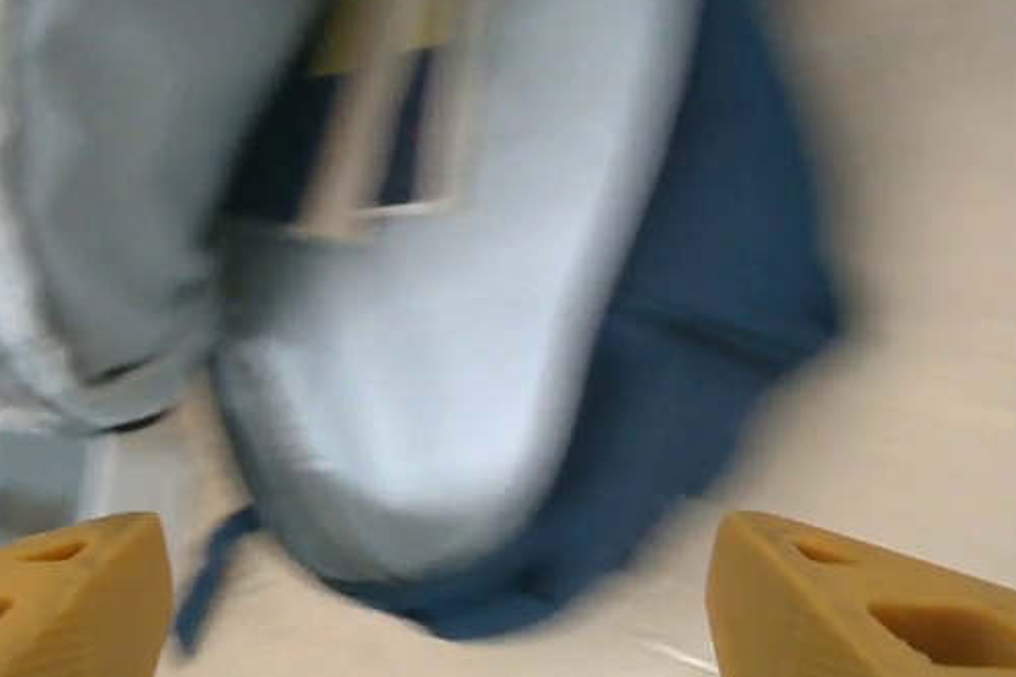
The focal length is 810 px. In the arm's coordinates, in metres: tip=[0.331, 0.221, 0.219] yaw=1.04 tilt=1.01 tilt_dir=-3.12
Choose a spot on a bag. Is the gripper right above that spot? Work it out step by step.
Bag: at (81, 202)
Spot straight below the gripper: (886, 547)
Error right in the picture: about -0.163 m
Error up in the picture: about 0.098 m
Picture right, in the arm's axes = (cos(yaw), sin(yaw)) = (cos(1.04), sin(1.04)) = (0.506, 0.862)
Picture up, in the arm's axes = (-sin(yaw), cos(yaw)) = (-0.862, 0.506)
Move = error right * picture right + error up * picture up = -0.163 * (0.506, 0.862) + 0.098 * (-0.862, 0.506) = (-0.167, -0.091) m
Goal = tip + move = (0.331, 0.221) + (-0.167, -0.091) = (0.164, 0.130) m
Distance to move = sqrt((-0.167)^2 + (-0.091)^2) = 0.190 m
Lined up (within 0.02 m)? 0.190 >= 0.02, so no
